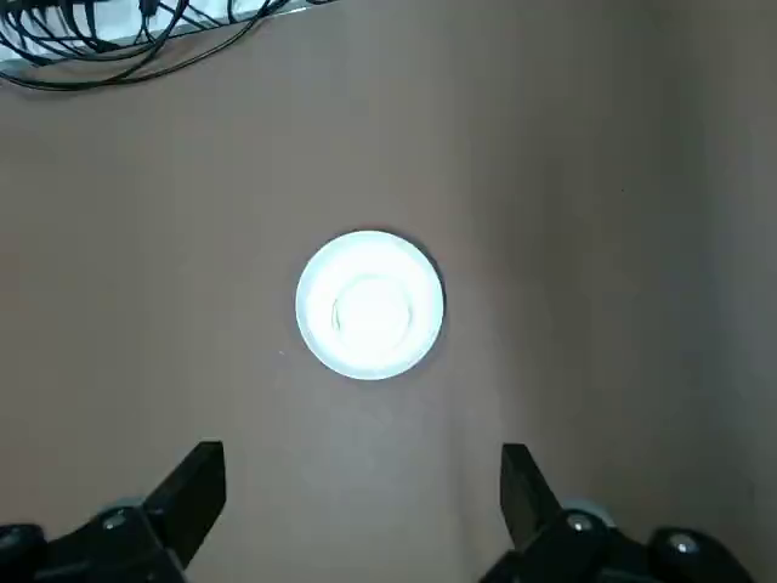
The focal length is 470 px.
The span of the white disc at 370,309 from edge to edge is 186 millimeters.
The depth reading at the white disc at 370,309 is 603 millimeters.
